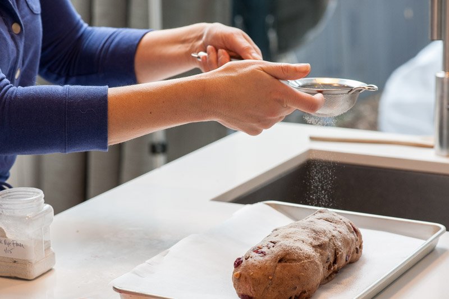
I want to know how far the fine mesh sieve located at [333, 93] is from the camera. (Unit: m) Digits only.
1.28
